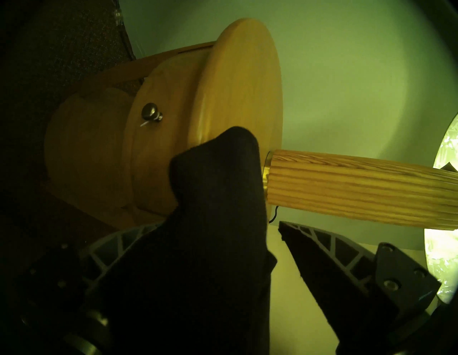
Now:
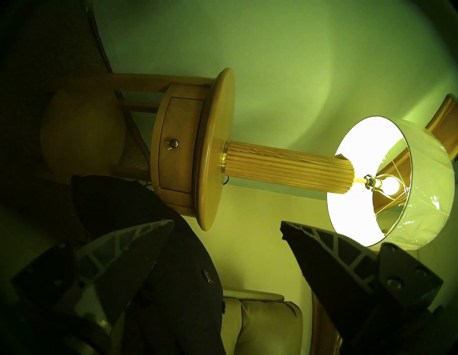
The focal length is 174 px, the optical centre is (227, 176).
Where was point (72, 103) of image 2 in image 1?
[87, 110]
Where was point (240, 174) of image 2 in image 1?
[293, 201]
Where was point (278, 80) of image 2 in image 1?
[339, 76]
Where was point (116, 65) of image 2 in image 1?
hidden
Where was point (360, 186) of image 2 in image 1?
out of view
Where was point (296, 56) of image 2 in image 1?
[356, 42]
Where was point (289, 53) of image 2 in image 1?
[347, 38]
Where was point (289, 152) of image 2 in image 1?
[378, 160]
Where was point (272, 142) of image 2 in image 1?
hidden
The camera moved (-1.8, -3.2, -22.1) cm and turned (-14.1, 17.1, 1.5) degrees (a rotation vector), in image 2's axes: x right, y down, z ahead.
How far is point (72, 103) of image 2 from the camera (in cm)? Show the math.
Match in image 1: (87, 110)
Lens distortion: too large to triangulate
Depth ≈ 46.8 cm
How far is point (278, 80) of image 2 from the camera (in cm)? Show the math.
Match in image 1: (339, 76)
Lens distortion: too large to triangulate
Depth ≈ 67.7 cm
